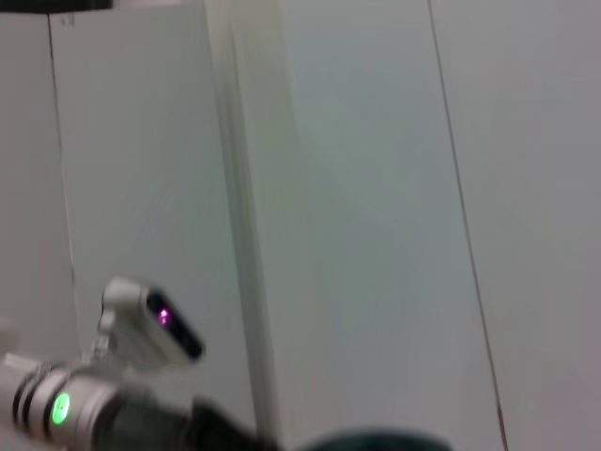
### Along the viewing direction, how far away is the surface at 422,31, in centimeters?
61.5 centimeters

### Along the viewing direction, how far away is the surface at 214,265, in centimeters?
136.8 centimeters

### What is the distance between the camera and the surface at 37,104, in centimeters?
137.1 centimeters

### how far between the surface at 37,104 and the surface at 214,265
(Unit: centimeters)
57.1 centimeters

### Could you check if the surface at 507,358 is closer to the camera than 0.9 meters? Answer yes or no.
yes

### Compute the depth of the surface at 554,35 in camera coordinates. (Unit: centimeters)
46.1 centimeters

